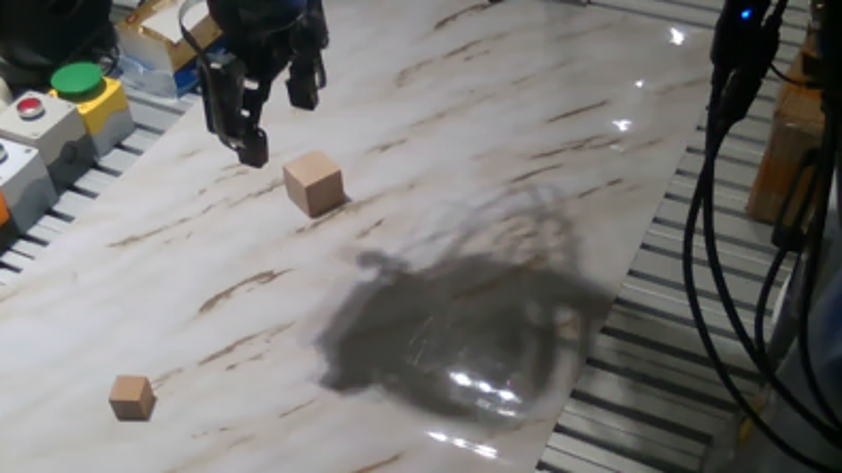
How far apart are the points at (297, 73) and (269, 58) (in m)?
0.087
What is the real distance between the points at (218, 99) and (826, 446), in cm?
50.9
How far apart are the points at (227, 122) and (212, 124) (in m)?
0.012
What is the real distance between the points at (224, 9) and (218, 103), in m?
0.069
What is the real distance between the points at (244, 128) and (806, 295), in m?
0.447
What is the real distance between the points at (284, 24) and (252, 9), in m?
0.028
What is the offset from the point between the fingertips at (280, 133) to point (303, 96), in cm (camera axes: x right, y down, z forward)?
1.8, -3.6, 1.8
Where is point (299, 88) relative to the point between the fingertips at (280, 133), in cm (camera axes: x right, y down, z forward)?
1.5, -4.2, 1.3
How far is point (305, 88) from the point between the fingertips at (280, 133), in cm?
4.7
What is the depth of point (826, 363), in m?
0.681
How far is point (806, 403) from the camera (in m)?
0.685
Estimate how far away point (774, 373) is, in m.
0.714
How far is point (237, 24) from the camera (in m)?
0.732
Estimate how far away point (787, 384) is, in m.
0.700
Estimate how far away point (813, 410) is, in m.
0.681
